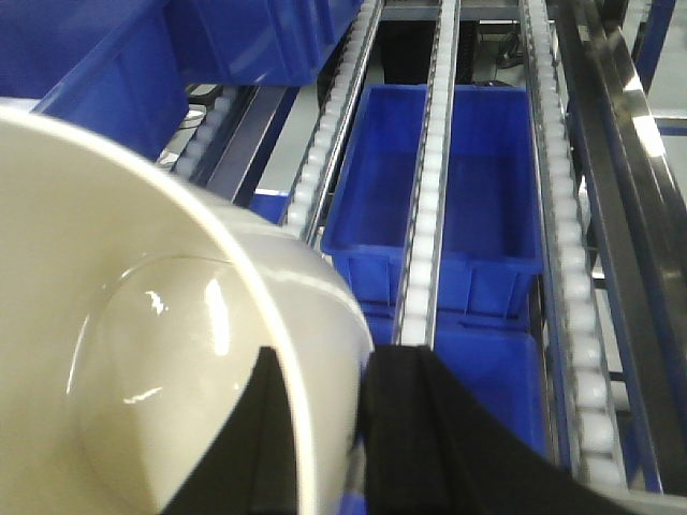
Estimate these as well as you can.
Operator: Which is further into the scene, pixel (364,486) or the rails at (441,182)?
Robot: The rails at (441,182)
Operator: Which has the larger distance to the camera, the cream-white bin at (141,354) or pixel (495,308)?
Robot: Pixel (495,308)
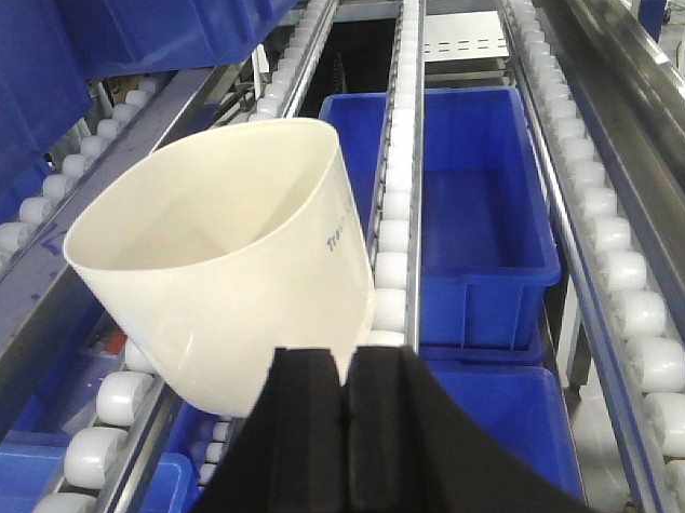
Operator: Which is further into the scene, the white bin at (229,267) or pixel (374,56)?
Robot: Pixel (374,56)
